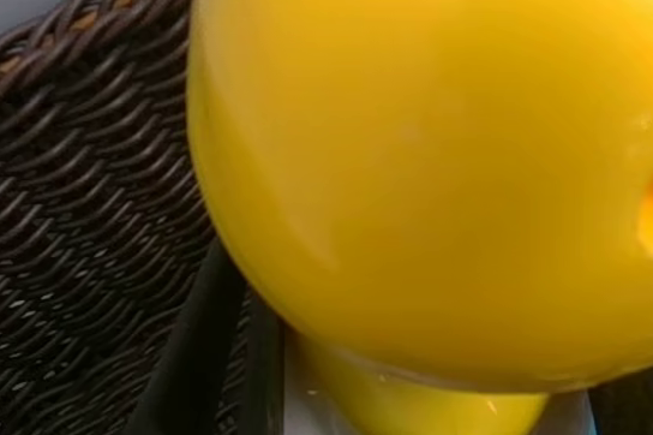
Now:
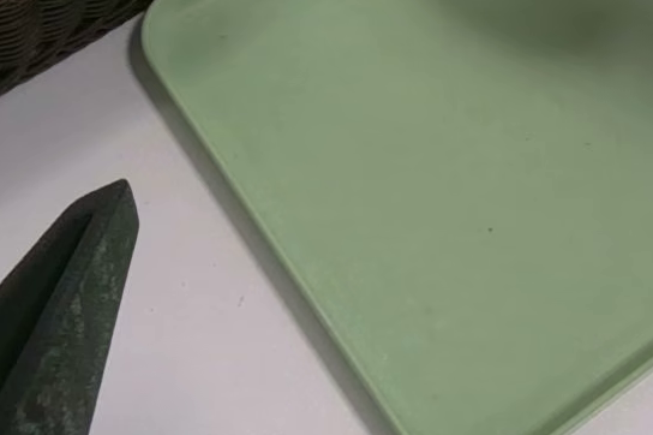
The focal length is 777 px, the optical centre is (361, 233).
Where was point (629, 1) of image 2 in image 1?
out of view
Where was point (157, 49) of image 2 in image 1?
out of view
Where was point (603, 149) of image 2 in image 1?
out of view
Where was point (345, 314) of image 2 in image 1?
out of view
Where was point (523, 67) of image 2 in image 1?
out of view
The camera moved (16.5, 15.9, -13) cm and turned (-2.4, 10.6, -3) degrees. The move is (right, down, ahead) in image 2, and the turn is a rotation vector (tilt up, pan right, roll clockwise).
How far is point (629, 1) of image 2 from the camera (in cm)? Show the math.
In image 1: out of view, so can't triangulate
Depth ≈ 40.6 cm
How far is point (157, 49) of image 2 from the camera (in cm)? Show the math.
In image 1: out of view, so can't triangulate
Depth ≈ 36.8 cm
